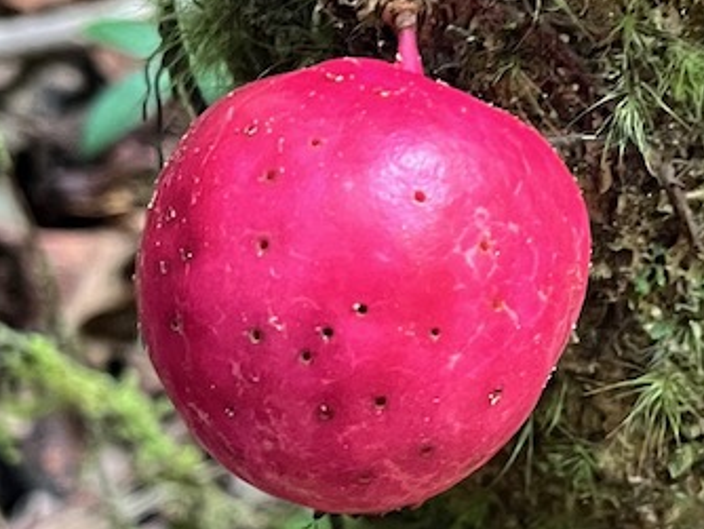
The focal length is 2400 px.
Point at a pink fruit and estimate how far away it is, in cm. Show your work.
Pixel: (361, 283)
Edges: (243, 477), (471, 100)
Size in pixels = sqrt((471 - 243)^2 + (477 - 100)^2) = 441 px
Physical size: about 6.6 cm
Distance = focal length * physical size / size in pixels = 2400 * 6.6 / 441 = 35.9 cm
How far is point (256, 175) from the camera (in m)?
0.357
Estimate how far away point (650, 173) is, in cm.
41.2
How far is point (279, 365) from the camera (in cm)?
35.8
